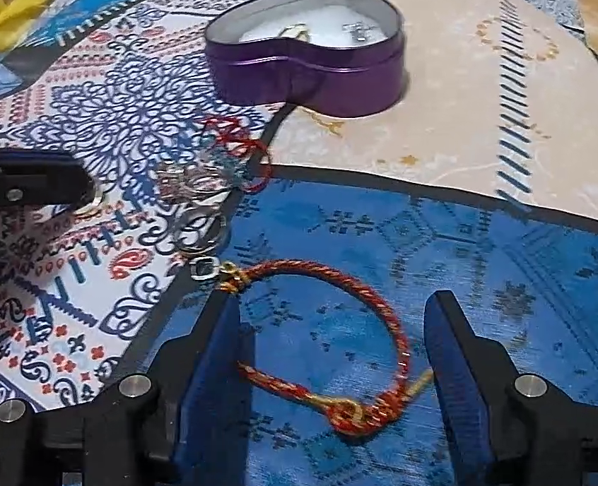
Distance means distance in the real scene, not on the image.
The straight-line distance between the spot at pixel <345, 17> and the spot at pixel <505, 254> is 0.158 meters.
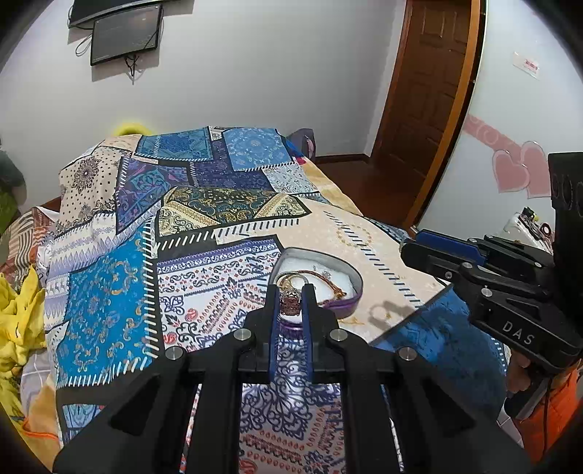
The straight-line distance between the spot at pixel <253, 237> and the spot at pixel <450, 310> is 0.275 meters.
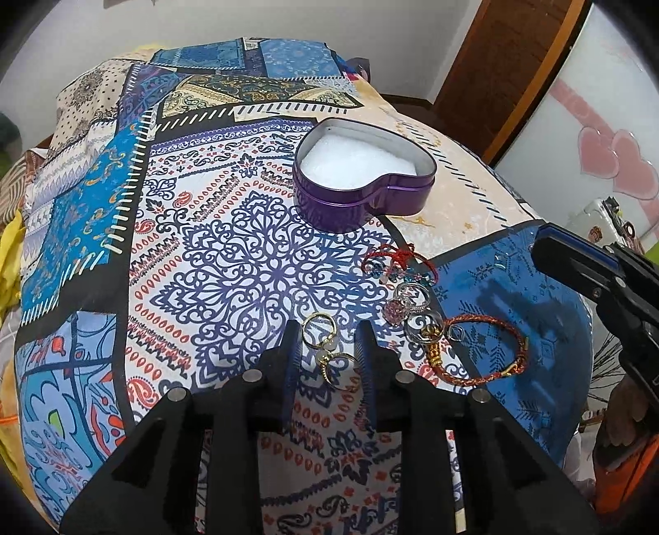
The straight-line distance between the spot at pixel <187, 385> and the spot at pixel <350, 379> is 0.074 meters.
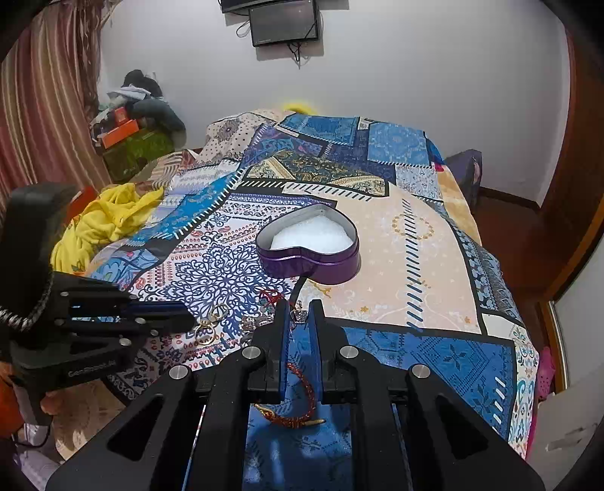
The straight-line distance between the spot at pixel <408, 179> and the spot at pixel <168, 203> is 0.641 meters.
